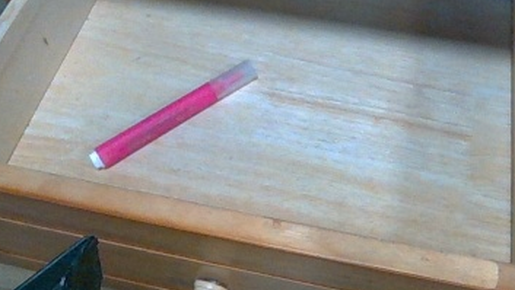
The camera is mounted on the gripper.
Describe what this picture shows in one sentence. A pink marker with a clear cap lies in an otherwise empty, open wooden drawer, with a dark gripper tip visible at the lower left.
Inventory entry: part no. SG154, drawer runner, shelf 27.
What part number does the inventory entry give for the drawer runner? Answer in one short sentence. The part number is SG154.
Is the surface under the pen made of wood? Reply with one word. Yes
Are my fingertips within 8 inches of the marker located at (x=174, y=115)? Nope.
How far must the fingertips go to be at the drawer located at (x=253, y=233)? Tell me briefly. Approximately 6.1 inches.
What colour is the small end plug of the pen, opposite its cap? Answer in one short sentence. The end plug is white.
